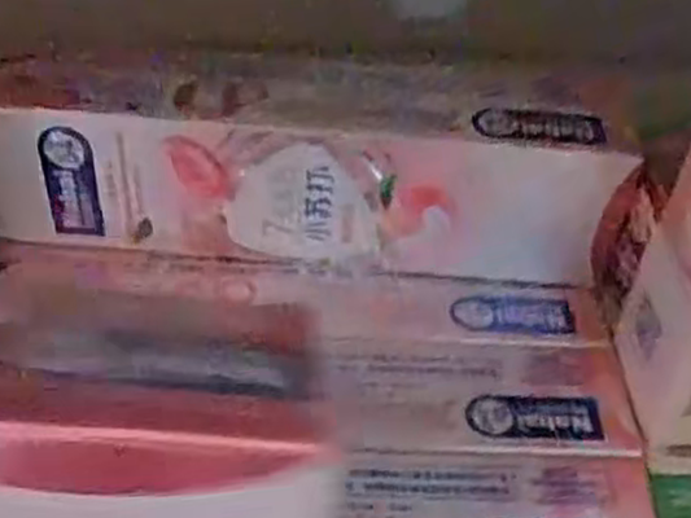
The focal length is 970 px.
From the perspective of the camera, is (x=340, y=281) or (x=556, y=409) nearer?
(x=556, y=409)

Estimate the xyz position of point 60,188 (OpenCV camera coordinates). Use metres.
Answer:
(-0.096, -0.024, 0.324)

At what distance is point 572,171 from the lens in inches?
11.94

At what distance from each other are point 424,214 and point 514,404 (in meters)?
0.068

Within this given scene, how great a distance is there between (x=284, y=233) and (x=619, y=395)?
12.2 cm

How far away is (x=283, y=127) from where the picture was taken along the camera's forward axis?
302 millimetres

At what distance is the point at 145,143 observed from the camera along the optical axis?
30.9cm

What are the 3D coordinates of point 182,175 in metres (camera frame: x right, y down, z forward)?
(-0.054, -0.027, 0.316)

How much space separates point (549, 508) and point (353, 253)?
10.9 centimetres

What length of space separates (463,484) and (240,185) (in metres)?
0.119

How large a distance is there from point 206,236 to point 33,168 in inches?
2.44

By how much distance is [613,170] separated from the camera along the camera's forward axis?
0.304 m

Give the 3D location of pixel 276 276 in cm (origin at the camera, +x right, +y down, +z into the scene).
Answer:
(-2.4, 0.6, 33.9)

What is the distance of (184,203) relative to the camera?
0.325 metres

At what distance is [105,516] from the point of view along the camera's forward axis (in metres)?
0.107

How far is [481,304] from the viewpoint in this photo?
0.333 metres

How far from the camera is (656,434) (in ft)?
0.977

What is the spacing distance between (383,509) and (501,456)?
41 millimetres

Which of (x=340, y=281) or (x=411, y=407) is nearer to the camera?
(x=411, y=407)

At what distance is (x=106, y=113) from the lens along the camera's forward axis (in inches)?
11.99

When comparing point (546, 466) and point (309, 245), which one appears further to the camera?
point (309, 245)
